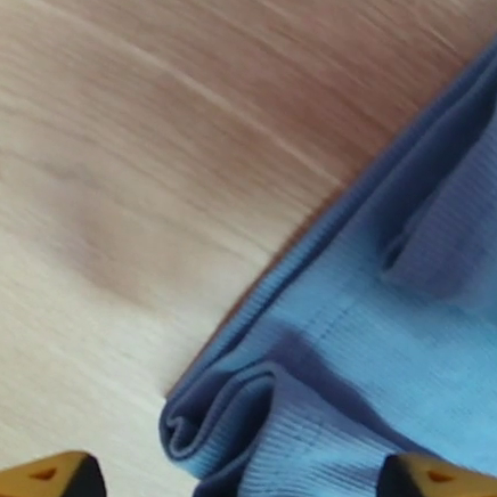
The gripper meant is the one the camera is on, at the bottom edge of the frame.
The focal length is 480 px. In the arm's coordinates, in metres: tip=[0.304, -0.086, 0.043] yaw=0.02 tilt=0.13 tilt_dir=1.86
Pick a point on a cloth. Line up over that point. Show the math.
Cloth: at (402, 355)
Where the gripper would land: (248, 391)
Gap right in the picture ≈ 0.041 m
Gap up in the picture ≈ 0.007 m
Picture right, in the arm's axes = (cos(yaw), sin(yaw)) = (cos(0.02), sin(0.02)) = (1.000, 0.020)
Picture up, in the arm's axes = (-sin(yaw), cos(yaw)) = (-0.020, 1.000)
Move = gap right × picture right + gap up × picture up = 0.041 × (1.000, 0.020) + 0.007 × (-0.020, 1.000) = (0.041, 0.008) m
Goal = tip + move = (0.304, -0.086) + (0.041, 0.008) = (0.345, -0.078) m
Length of the move = √(0.041² + 0.008²) = 0.042 m
Lined up before the move (within 0.02 m)? 0.042 ≥ 0.02, so no
